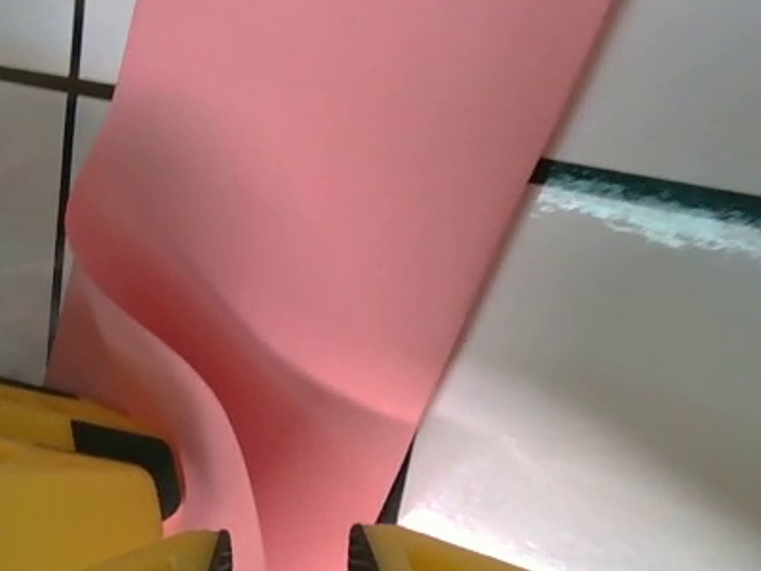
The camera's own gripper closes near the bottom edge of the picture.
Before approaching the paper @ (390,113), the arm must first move 17 millimeters right and 43 millimeters up.
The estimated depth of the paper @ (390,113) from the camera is 125 millimeters.
